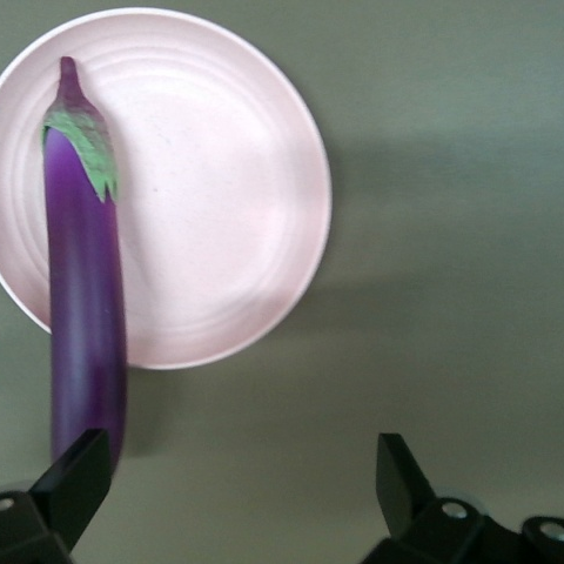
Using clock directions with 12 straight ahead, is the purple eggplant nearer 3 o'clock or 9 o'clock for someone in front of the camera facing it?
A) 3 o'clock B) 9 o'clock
A
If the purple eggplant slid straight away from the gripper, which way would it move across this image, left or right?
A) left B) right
A
